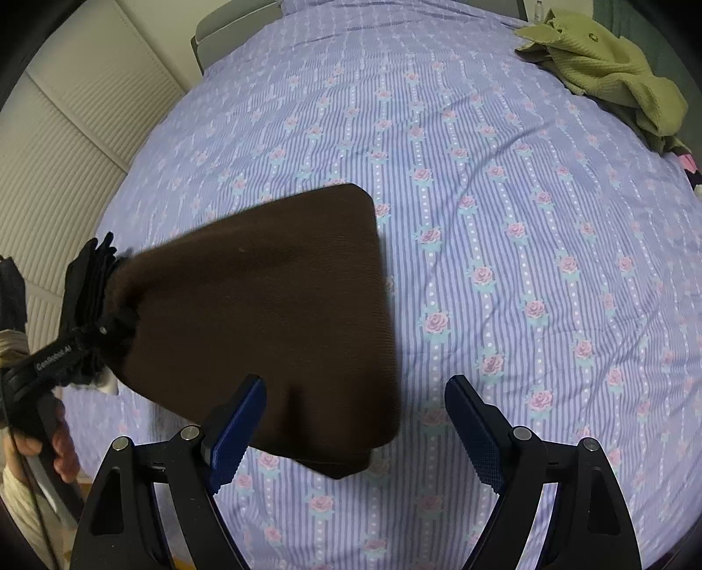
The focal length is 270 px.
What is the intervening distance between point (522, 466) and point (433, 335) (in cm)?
17.8

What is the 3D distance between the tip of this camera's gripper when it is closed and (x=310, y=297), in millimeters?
64

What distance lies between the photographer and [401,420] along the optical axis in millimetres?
217

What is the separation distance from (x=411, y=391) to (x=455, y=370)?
4.3cm

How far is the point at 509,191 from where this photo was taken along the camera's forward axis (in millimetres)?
253

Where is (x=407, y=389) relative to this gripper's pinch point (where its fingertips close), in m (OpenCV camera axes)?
(0.045, 0.039, 0.095)

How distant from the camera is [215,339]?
0.552ft

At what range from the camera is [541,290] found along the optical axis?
215 millimetres

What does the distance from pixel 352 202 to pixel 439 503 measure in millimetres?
263

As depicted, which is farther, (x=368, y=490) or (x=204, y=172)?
(x=204, y=172)

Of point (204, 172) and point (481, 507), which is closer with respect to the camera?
point (481, 507)

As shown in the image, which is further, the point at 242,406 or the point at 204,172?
the point at 204,172

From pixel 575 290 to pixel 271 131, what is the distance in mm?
491

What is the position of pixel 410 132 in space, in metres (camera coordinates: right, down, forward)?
(0.076, -0.232, 0.310)

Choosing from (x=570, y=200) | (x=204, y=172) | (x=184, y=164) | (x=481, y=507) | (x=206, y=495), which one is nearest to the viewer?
(x=206, y=495)

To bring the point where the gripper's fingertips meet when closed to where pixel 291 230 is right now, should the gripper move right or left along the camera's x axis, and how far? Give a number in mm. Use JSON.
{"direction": "left", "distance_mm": 44}

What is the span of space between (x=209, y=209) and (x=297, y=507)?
41.0 centimetres

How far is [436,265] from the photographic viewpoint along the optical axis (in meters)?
0.248

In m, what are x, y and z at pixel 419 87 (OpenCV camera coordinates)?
(0.110, -0.362, 0.340)

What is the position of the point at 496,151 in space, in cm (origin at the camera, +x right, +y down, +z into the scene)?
(18.0, -19.3, 27.0)

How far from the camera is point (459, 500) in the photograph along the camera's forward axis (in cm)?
17.8

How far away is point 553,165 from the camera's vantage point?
0.245 metres

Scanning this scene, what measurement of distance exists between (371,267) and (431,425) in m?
0.145

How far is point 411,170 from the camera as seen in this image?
0.943ft

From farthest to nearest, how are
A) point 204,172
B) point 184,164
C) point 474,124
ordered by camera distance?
point 184,164
point 204,172
point 474,124

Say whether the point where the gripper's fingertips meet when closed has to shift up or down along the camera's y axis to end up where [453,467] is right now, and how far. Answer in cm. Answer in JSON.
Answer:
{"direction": "down", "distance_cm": 10.6}

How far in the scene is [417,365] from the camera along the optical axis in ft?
0.745
